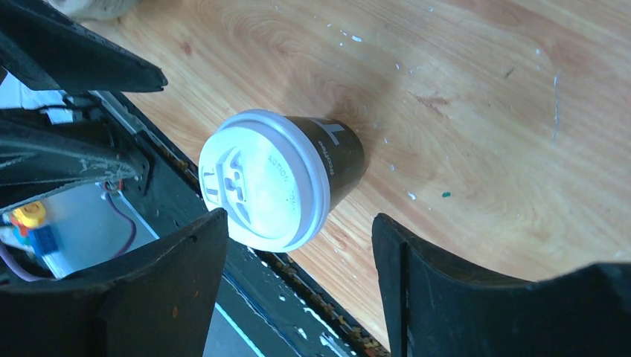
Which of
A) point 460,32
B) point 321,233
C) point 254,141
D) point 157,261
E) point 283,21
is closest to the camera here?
point 157,261

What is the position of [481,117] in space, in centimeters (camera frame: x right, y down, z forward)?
(11.0, -3.8, 20.7)

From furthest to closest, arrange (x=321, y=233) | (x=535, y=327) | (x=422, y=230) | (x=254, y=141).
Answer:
1. (x=321, y=233)
2. (x=422, y=230)
3. (x=254, y=141)
4. (x=535, y=327)

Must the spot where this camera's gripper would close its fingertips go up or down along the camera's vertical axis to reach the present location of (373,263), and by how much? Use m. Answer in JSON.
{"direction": "down", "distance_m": 0.058}

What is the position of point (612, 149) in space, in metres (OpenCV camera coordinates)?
(0.167, -0.015, 0.175)

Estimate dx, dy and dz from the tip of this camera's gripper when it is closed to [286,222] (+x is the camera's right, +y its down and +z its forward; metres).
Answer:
(-0.009, 0.007, 0.029)

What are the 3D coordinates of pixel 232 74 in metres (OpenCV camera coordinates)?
(-0.078, -0.101, 0.313)

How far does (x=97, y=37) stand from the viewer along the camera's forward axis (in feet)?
0.473

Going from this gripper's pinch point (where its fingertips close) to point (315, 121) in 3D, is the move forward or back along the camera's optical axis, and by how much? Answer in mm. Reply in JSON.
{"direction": "forward", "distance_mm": 66}

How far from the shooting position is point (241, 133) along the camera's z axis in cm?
17.7

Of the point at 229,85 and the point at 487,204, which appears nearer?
the point at 487,204

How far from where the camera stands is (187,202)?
40.6 cm

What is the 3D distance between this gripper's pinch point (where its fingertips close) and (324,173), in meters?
0.034

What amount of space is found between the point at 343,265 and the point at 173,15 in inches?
12.33

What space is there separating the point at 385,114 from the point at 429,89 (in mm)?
36

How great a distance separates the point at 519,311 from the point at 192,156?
37.8cm

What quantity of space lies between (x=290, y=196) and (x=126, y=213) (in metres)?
0.431

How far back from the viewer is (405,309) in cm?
9.3

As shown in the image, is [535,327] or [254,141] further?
[254,141]

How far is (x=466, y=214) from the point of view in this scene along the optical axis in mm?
226

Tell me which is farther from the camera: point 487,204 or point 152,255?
point 487,204

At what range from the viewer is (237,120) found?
0.606ft

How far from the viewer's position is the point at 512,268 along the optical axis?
219mm

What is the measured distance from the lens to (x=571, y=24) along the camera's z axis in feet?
0.564

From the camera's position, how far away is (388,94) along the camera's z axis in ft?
0.772

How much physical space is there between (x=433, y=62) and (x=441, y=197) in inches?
3.75

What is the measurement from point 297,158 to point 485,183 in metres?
0.134
